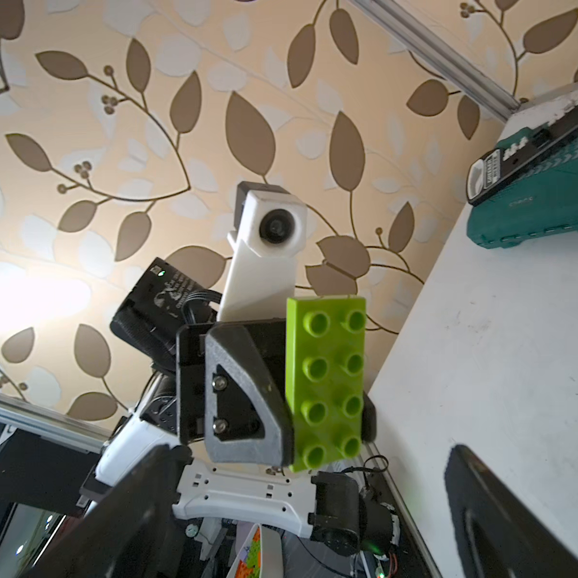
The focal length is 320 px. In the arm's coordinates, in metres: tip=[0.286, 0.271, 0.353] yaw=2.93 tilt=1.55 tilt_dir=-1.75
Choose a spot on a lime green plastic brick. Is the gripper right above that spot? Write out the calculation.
Lime green plastic brick: pixel (326, 321)
Going straight down, the gripper lands: right of the image
Offset right in the image ≈ 0.018 m (measured parallel to the ground, though from here the point appears left of the landing spot)
Offset up in the image ≈ 0.045 m
Image right, in the arm's axes = (cos(yaw), sin(yaw)) = (cos(2.93), sin(2.93)) = (-0.978, 0.210)
Image up, in the arm's axes = (-sin(yaw), cos(yaw)) = (-0.210, -0.978)
Move = offset right × image right + offset up × image up = 0.018 × (-0.978, 0.210) + 0.045 × (-0.210, -0.978) = (-0.027, -0.040) m
Goal = tip + move = (0.286, 0.271) + (-0.027, -0.040) = (0.259, 0.231) m
Length of the move = √((-0.027)² + (-0.040)²) = 0.048 m
Lined up (within 0.02 m)? 0.048 ≥ 0.02, so no
